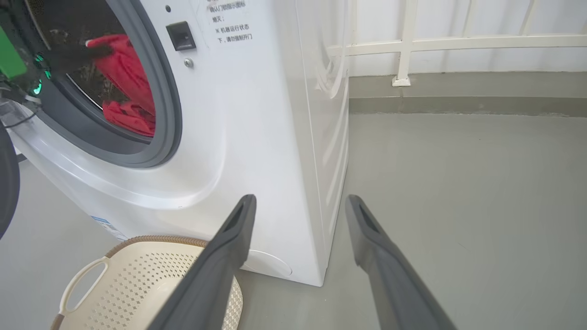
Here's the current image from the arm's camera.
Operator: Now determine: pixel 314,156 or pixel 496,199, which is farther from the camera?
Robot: pixel 496,199
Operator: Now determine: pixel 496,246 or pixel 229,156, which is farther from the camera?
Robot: pixel 496,246
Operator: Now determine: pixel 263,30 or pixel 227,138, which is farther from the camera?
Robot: pixel 227,138
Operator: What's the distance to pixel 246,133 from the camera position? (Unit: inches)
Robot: 8.4 in
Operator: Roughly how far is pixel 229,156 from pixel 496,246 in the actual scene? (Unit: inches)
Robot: 21.2 in
